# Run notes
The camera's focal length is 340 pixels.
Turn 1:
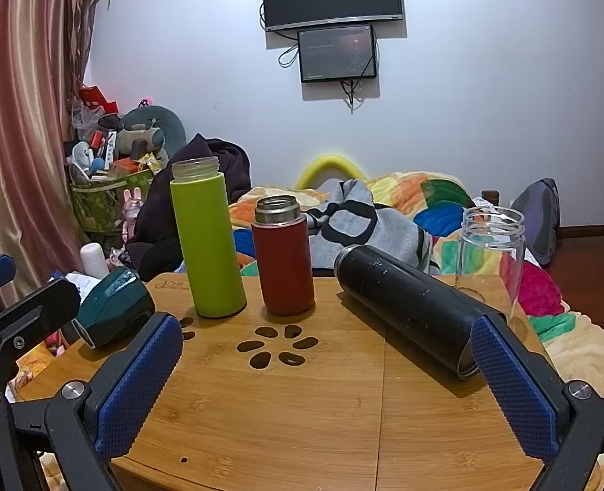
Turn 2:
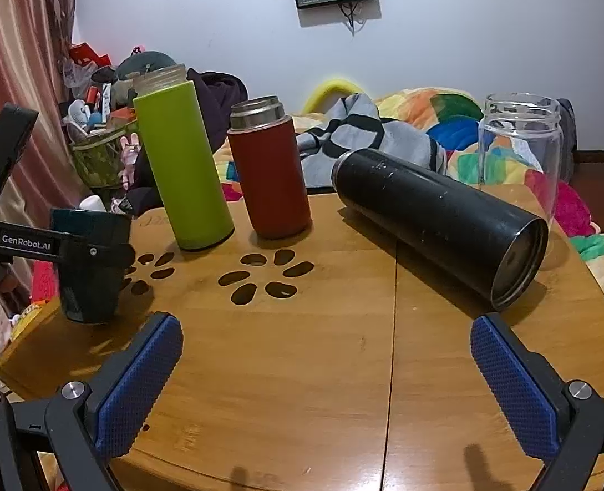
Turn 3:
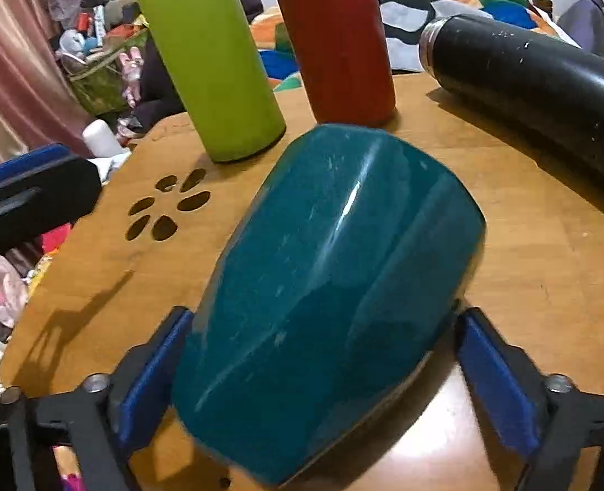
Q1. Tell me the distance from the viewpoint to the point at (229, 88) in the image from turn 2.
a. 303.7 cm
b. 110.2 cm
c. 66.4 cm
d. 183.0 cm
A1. b

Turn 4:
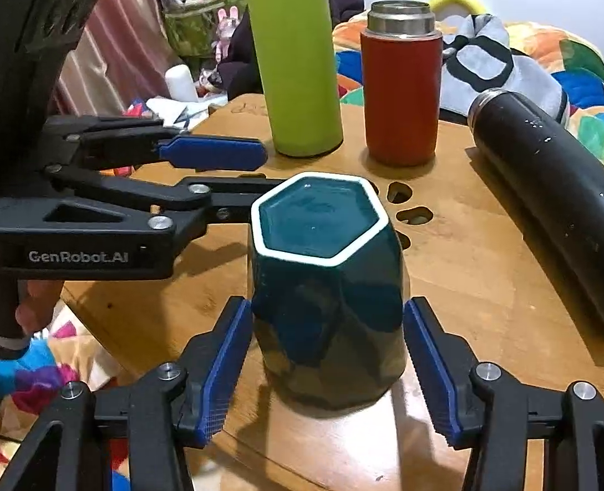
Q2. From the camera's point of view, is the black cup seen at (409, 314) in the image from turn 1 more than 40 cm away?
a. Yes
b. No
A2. b

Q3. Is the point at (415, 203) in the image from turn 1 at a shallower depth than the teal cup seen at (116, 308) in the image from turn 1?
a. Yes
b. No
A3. b

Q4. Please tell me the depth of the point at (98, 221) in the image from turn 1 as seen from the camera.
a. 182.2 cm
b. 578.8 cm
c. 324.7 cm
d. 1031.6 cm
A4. a

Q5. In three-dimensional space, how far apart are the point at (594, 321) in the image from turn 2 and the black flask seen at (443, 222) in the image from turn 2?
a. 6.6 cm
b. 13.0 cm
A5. b

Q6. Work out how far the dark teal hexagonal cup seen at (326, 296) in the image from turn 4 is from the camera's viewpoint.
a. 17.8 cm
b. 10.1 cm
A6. b

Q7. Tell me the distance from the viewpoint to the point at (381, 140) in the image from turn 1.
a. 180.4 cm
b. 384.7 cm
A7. a

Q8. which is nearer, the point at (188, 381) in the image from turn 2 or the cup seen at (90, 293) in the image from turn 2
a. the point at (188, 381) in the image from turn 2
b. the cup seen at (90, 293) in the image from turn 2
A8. a

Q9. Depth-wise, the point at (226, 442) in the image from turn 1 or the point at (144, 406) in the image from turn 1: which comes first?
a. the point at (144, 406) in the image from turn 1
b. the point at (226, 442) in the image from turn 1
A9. a

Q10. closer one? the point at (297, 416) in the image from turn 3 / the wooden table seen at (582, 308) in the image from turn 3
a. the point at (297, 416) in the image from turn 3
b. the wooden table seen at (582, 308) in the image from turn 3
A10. a

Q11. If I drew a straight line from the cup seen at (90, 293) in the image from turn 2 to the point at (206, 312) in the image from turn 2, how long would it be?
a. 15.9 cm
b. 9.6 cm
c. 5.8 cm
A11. b

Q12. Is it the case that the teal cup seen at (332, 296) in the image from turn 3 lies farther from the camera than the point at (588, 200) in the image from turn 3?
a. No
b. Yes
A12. a

